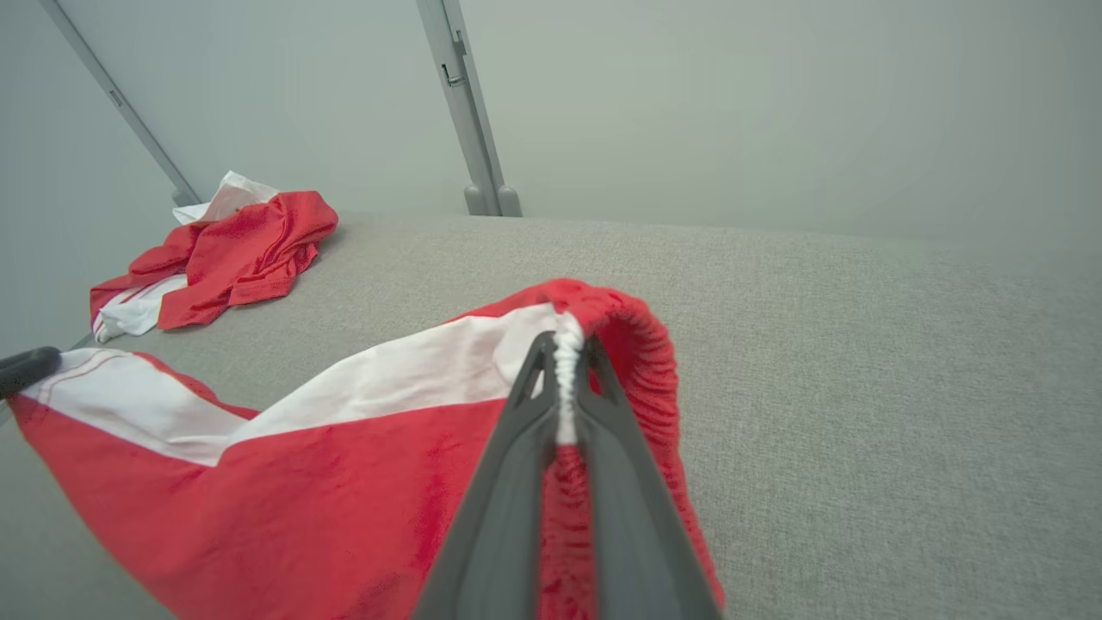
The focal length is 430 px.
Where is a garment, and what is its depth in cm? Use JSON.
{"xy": [243, 255], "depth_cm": 42.4}
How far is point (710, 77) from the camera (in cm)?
54.3
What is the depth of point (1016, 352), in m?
0.245
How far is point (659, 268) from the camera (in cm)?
35.1
